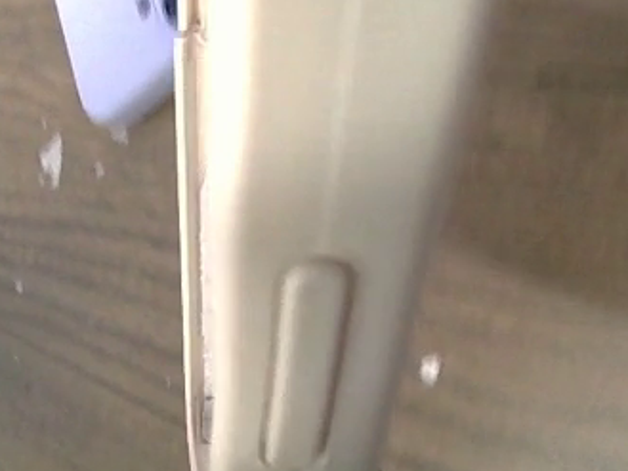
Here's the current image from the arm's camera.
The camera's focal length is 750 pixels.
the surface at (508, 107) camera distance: 17.6 cm
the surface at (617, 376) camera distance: 16.3 cm
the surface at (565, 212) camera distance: 16.9 cm
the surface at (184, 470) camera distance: 25.0 cm
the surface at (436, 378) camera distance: 19.0 cm
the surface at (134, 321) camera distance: 26.3 cm
